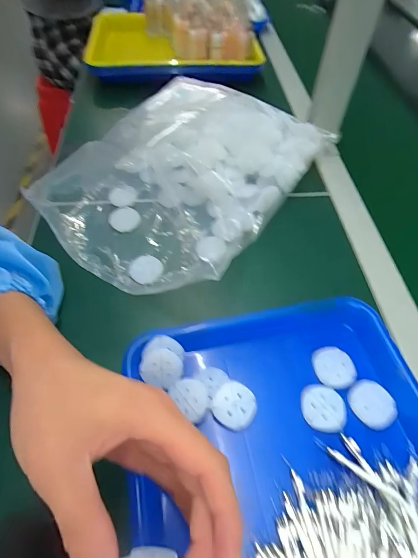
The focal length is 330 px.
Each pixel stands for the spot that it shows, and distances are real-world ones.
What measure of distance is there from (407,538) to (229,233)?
320 mm

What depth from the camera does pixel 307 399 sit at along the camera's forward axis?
0.955 feet

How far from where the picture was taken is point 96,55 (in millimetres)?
940

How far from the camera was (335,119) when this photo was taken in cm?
60.6

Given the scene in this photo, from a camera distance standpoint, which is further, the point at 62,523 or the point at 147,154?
the point at 147,154

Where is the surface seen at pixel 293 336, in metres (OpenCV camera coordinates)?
(0.084, 0.056, 0.329)

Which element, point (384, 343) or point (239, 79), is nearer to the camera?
point (384, 343)

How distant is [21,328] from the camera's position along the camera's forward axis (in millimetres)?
246

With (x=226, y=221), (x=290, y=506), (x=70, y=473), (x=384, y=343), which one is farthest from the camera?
(x=226, y=221)

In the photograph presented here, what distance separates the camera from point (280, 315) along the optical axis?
325 millimetres

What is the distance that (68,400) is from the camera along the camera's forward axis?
0.186 meters

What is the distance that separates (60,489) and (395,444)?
0.836ft

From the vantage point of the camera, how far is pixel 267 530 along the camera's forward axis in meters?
0.242

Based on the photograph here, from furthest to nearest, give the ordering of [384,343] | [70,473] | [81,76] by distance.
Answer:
[81,76]
[384,343]
[70,473]

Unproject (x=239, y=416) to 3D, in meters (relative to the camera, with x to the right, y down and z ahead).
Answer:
(0.026, 0.117, 0.283)

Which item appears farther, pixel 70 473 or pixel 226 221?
pixel 226 221

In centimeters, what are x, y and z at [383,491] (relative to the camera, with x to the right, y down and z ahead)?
(12.6, 15.3, 24.2)

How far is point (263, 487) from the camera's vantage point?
258mm

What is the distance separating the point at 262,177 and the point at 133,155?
18.8 centimetres

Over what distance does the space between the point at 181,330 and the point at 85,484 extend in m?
0.158

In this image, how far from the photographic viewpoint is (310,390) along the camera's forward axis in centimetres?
29.4

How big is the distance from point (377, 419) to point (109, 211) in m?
0.392

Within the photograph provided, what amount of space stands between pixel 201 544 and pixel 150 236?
32.8cm
